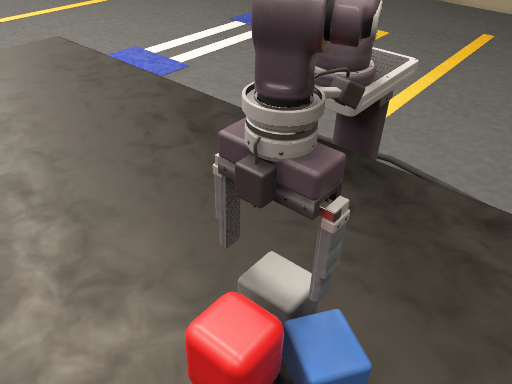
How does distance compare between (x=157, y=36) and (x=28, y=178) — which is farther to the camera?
(x=157, y=36)

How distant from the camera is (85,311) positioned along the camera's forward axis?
1.758ft

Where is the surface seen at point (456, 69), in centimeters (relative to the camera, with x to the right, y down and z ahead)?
(157.2, -96.1, 361.2)

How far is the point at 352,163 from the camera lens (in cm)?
82.0

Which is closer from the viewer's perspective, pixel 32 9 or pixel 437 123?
pixel 437 123

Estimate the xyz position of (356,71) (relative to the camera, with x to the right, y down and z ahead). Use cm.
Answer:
(16.5, -19.8, 75.6)

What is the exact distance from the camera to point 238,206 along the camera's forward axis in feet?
1.656

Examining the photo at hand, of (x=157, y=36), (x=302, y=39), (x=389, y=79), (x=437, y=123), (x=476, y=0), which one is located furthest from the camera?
(x=476, y=0)

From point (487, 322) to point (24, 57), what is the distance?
3.898 ft

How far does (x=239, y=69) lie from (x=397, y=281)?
306.0cm

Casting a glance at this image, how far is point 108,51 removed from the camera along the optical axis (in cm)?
367.3

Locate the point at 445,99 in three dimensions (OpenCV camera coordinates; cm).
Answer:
(129.1, -63.0, 313.8)

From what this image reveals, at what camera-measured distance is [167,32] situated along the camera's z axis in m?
4.118

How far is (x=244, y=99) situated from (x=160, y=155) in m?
0.475

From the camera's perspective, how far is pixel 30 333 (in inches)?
20.04

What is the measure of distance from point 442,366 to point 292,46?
0.375 metres

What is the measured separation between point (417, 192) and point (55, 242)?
1.826 feet

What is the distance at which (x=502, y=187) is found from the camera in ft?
7.525

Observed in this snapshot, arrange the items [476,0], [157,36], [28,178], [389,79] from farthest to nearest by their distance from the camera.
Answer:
[476,0], [157,36], [389,79], [28,178]

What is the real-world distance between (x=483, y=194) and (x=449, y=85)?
1386 millimetres

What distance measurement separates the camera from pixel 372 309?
553 mm

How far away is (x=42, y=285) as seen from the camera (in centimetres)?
56.6

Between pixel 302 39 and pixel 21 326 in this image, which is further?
pixel 21 326
